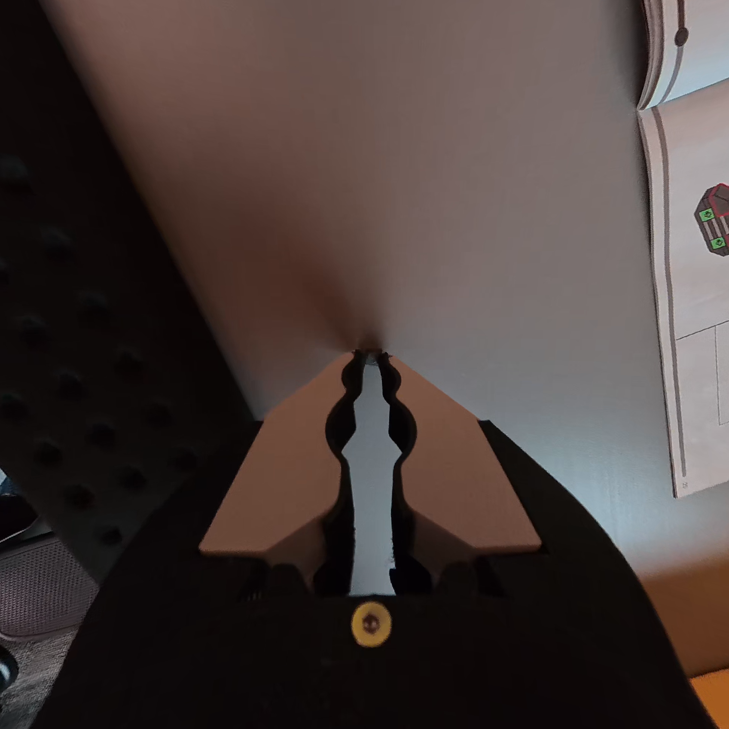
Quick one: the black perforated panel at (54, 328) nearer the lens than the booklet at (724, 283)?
yes
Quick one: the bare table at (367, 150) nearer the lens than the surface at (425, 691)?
no
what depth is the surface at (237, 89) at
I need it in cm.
About 13 centimetres.
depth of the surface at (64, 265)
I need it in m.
About 0.12 metres from the camera.
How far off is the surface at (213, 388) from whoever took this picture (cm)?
Roughly 15 centimetres.
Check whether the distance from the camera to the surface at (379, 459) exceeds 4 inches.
yes
